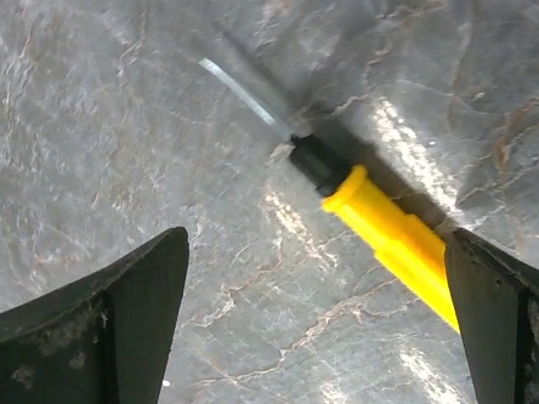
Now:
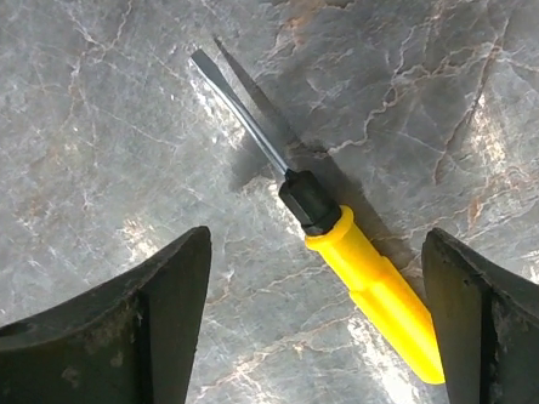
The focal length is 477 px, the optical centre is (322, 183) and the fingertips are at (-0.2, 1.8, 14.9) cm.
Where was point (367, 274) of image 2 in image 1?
[387, 235]
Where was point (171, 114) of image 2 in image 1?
[197, 97]
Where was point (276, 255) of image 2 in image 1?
[313, 219]
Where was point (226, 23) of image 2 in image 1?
[220, 3]
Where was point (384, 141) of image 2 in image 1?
[387, 92]
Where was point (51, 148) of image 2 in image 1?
[120, 141]
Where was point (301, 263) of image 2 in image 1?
[338, 226]
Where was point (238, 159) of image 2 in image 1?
[260, 130]
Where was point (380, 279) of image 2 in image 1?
[398, 239]
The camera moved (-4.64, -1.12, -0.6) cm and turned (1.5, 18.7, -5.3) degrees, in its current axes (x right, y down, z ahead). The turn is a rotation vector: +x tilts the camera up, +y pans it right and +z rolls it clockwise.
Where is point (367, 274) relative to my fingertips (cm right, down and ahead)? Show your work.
In image 1: (387, 235)
Lens distortion: small
Without the rotation = (387, 235) rotated by (-1.5, -18.7, 5.3) degrees = (224, 247)
Shift in x = 224 - 367 = -143 px
Pixels from centre = 224 - 322 = -98 px
Depth = (focal length * move right - pixels from centre * move ahead) / shift = (477 * (-4.64) - (-98) * (-0.6)) / (-143) = (-2213.28 - 58.8) / (-143) = -2272.08 / (-143) = 15.9 cm
Right of the camera = (x - centre x) * depth / focal length = (367 - 322) * 15.9 / 477 = 1.5 cm
Down from the camera = (y - centre y) * depth / focal length = (274 - 183) * 15.9 / 477 = 3.0 cm
Offset = (right, down, depth) - fingertips = (1.5, 3.0, 15.9) - (-0.2, 1.8, 14.9) = (1.7, 1.2, 1.0) cm
Between the fingers? maybe
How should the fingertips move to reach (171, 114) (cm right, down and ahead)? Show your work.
In image 1: (197, 97)
Lens distortion: small
Without the rotation = (197, 97) rotated by (-1.5, -18.7, 5.3) degrees = (19, 77)
Shift in x = 19 - 171 = -152 px
Pixels from centre = 19 - 322 = -303 px
Depth = (focal length * move right - pixels from centre * move ahead) / shift = (477 * (-4.64) - (-303) * (-0.6)) / (-152) = (-2213.28 - 181.8) / (-152) = -2395.08 / (-152) = 15.8 cm
Right of the camera = (x - centre x) * depth / focal length = (171 - 322) * 15.8 / 477 = -5.0 cm
Down from the camera = (y - centre y) * depth / focal length = (114 - 183) * 15.8 / 477 = -2.3 cm
Offset = (right, down, depth) - fingertips = (-5.0, -2.3, 15.8) - (-0.2, 1.8, 14.9) = (-4.8, -4.1, 0.9) cm
Between the fingers? no
